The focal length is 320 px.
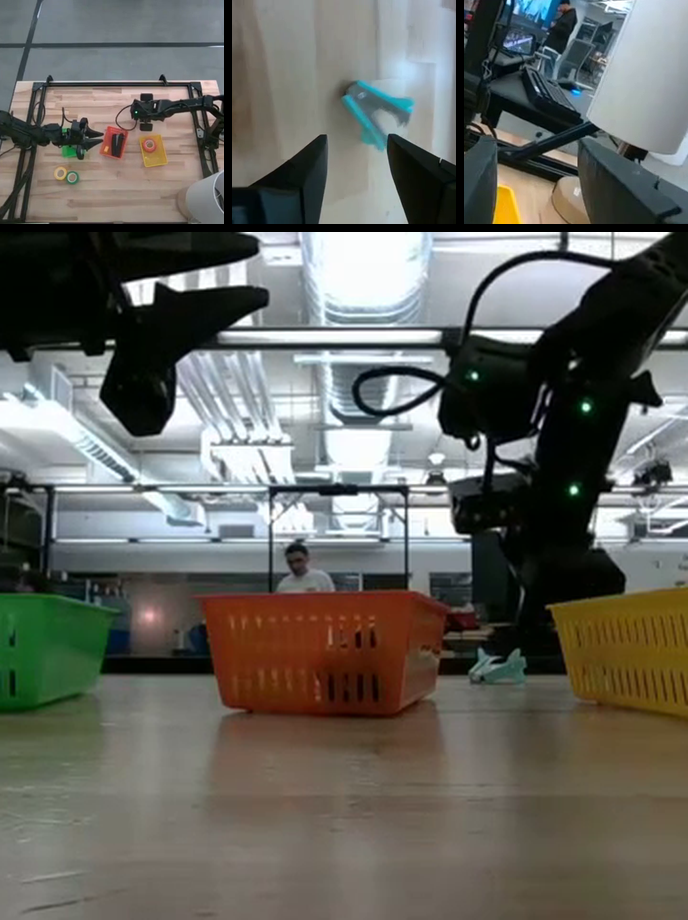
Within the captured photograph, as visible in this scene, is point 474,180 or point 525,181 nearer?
point 474,180

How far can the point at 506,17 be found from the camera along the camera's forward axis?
540mm

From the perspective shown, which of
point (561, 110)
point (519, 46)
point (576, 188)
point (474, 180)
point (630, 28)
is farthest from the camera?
point (519, 46)

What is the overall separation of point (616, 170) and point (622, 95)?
16.96 inches

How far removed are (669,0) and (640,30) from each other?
5.6cm

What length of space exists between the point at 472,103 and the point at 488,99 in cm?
3.3

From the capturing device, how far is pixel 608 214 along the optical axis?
8.6 centimetres

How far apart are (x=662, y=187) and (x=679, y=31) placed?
17.50 inches

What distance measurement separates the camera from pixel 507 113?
921 millimetres

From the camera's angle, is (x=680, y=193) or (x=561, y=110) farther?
(x=561, y=110)

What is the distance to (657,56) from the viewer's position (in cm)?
49.2

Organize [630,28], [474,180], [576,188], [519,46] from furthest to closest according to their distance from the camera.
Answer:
[519,46] → [576,188] → [630,28] → [474,180]

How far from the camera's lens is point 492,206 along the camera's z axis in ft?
0.298

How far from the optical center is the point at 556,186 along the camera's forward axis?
0.606 meters

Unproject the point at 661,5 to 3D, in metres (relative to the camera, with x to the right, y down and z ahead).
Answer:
(0.120, -0.156, 0.486)

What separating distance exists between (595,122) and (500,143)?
25.1 cm

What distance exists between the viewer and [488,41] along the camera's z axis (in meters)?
0.536

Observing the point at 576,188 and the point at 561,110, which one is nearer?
the point at 576,188

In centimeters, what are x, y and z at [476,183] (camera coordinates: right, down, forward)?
(-2.3, 1.6, 7.0)

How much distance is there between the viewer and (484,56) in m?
0.545

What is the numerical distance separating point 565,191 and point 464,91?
258 millimetres

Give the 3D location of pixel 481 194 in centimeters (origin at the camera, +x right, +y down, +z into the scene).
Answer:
(-2.3, 2.0, 7.5)

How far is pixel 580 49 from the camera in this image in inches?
165.50
